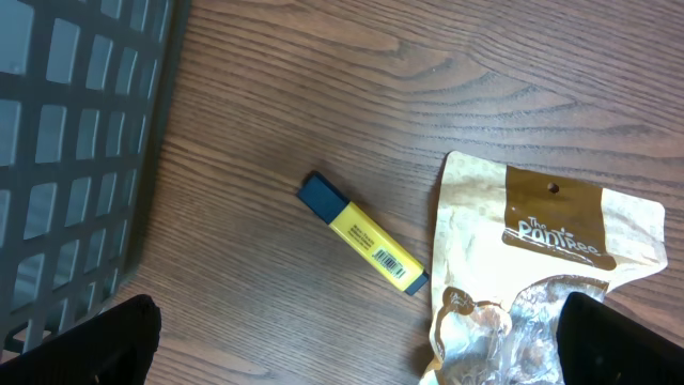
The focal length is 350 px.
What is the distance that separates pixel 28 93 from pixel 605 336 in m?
0.199

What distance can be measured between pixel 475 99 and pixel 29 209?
0.262 metres

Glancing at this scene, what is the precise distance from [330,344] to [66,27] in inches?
10.30

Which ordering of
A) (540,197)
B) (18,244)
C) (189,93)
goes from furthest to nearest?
(189,93) → (540,197) → (18,244)

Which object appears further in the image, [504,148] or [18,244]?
[504,148]

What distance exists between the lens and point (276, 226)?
275mm

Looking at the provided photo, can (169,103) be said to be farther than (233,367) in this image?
No

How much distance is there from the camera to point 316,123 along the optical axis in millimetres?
261

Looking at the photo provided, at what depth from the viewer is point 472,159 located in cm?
25.3

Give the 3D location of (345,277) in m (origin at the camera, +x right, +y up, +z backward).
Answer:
(0.002, -0.067, -0.276)

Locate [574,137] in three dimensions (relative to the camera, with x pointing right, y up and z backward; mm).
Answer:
(165, 40, -247)

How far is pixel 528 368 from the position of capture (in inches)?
9.77

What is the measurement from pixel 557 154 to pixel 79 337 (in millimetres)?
281

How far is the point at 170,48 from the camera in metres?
0.247

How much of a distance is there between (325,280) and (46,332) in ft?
0.565

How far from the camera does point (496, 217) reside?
0.752 ft

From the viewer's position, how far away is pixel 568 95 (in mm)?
243

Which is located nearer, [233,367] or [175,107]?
[175,107]

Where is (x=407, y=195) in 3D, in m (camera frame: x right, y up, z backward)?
(0.048, -0.001, -0.262)

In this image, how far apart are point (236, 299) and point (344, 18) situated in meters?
0.235

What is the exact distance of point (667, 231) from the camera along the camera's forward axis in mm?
250

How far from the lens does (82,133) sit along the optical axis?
0.168 m

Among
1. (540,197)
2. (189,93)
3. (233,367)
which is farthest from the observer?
(233,367)
